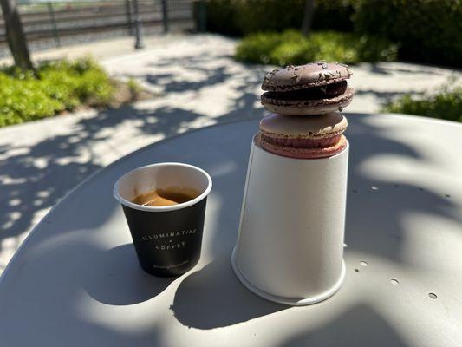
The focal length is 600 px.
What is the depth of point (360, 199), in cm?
48.3
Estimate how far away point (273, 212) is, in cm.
36.2
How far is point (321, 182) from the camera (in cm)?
35.0
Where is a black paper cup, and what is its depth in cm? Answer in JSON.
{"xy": [165, 223], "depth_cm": 36.8}
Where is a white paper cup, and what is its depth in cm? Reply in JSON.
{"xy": [292, 226], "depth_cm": 36.1}
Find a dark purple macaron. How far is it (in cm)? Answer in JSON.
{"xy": [308, 88], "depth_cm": 33.1}
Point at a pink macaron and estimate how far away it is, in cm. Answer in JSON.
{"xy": [303, 135], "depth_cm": 33.6}
